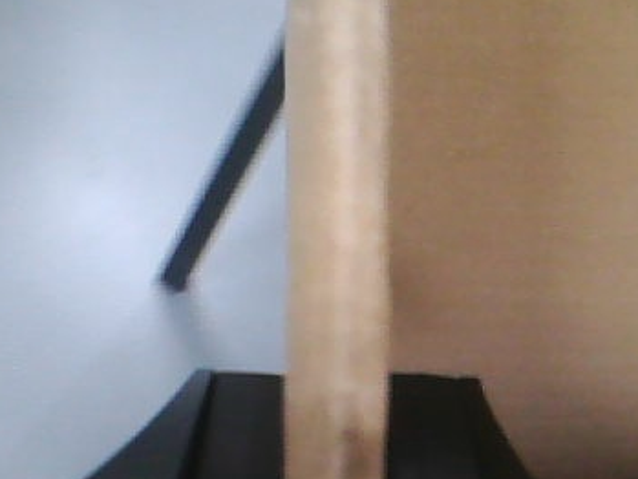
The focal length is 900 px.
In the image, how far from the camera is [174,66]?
1.457 metres

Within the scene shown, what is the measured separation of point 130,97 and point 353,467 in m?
1.343

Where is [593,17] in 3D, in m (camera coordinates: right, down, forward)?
(0.095, -0.077, 0.316)

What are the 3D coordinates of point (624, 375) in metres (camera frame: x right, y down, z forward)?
(0.098, 0.044, 0.292)

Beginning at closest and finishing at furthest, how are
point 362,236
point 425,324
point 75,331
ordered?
point 362,236 → point 425,324 → point 75,331

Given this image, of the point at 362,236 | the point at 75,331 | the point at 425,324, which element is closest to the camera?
the point at 362,236

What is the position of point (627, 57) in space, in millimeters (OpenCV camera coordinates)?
(107, -63, 314)

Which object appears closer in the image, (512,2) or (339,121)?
(339,121)

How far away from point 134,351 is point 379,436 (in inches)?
49.46

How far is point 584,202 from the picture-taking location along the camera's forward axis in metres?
0.298

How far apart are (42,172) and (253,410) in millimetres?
1282

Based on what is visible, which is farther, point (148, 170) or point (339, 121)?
point (148, 170)

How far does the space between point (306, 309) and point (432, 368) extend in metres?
0.215

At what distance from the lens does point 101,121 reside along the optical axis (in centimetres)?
135.8

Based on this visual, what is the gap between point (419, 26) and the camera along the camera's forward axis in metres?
0.323

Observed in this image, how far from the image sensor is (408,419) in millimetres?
106

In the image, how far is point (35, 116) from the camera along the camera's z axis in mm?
1317

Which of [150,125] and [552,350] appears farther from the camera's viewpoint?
[150,125]

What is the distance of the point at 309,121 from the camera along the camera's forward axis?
98mm

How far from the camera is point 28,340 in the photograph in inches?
48.44

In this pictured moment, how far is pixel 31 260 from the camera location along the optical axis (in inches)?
49.61

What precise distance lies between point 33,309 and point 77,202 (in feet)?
0.599
